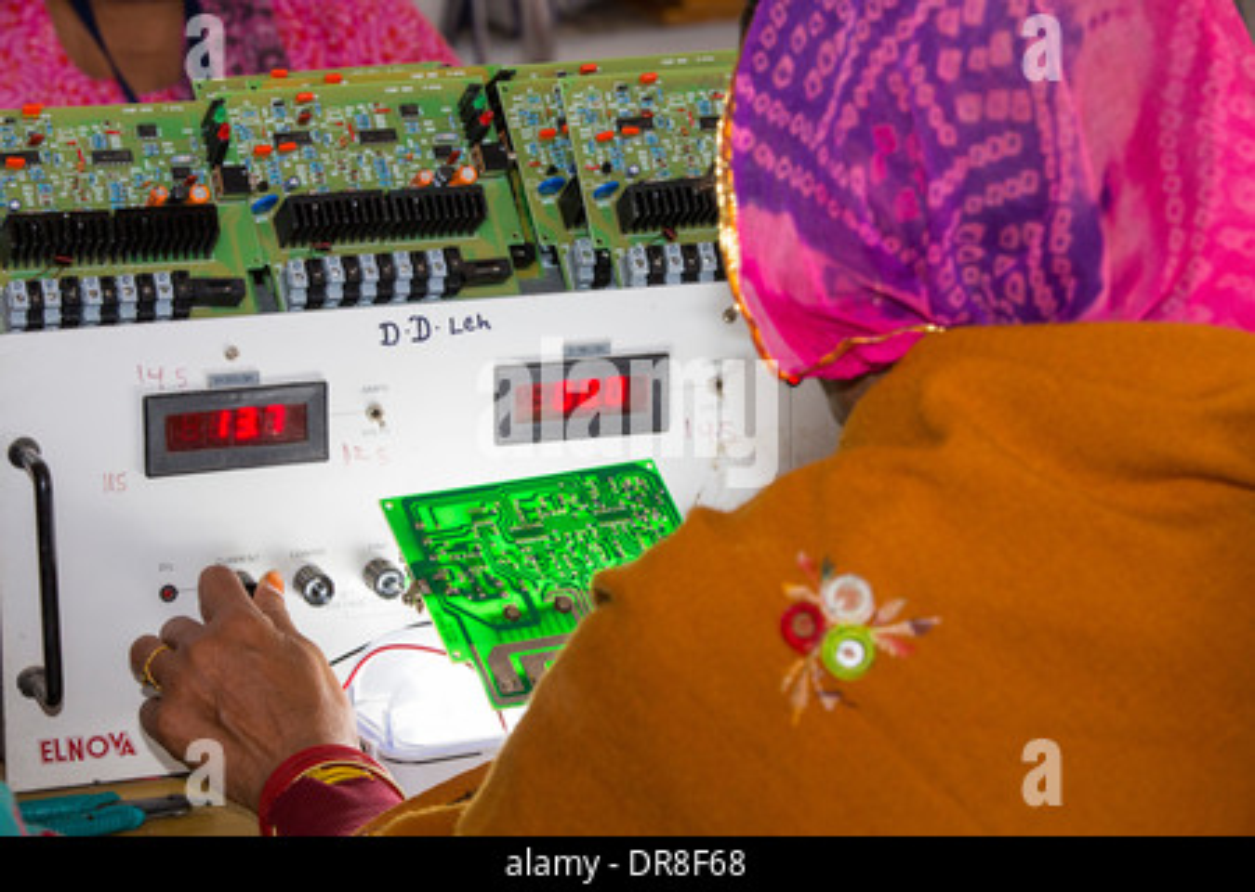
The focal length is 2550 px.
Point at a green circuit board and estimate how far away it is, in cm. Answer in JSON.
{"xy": [375, 182], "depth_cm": 150.5}
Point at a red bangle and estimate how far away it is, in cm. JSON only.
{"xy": [310, 765], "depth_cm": 130.6}
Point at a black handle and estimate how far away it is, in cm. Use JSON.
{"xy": [48, 589], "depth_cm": 136.8}
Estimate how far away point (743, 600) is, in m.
1.07
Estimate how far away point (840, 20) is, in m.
1.10
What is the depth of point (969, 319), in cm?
110.0
